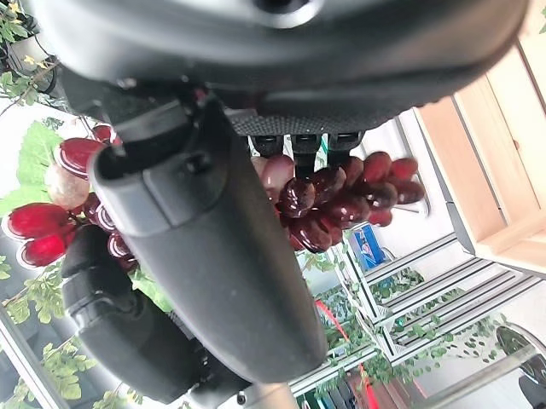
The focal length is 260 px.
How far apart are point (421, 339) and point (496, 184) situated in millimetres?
719

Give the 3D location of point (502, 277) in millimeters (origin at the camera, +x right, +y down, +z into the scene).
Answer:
(892, 250, 978)

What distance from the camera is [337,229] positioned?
15.7cm

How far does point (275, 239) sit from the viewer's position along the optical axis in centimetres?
7.6

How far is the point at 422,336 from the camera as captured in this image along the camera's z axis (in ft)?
2.994

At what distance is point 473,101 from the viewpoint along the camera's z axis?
1.331 feet

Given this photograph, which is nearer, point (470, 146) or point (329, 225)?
point (329, 225)

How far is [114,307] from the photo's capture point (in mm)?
142

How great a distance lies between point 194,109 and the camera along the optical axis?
57 millimetres

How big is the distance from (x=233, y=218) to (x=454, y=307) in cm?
117.9

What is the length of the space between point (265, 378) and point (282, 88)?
86mm

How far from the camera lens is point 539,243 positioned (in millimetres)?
343

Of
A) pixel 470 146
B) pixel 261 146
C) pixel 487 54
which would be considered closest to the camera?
pixel 487 54

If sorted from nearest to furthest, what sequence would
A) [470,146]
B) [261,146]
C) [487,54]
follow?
[487,54] → [261,146] → [470,146]

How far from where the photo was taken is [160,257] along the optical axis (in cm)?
6.2

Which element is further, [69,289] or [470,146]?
[470,146]

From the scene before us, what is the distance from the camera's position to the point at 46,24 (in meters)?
0.042

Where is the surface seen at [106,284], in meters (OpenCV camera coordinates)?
(-0.093, 0.041, 0.145)

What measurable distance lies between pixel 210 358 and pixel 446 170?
443 mm

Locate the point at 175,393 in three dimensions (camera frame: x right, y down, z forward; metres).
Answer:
(-0.059, 0.112, 0.159)

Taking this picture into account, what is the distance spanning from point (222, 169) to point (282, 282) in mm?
38

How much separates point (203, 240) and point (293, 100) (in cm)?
3.9

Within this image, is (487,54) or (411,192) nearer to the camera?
(487,54)
